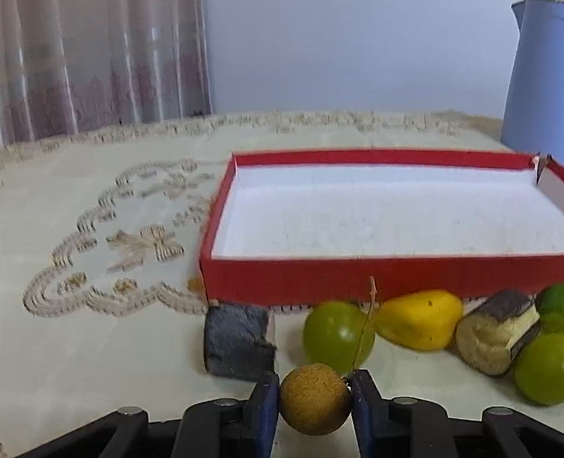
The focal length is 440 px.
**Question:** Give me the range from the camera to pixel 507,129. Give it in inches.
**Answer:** 21.7

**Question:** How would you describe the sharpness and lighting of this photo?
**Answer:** The photo is somewhat soft and grainy, with fairly even, muted lighting.

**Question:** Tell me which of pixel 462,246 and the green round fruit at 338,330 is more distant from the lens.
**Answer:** pixel 462,246

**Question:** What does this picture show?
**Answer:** A gripper holds a round brownish-yellow item over a table with a patterned cloth, where green and yellow fruits and dark chunks lie in front of an empty red-edged white tray.

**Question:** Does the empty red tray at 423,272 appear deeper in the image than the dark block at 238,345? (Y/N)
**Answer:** Y

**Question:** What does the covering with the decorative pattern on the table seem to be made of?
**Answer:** Fabric or a cloth-like material

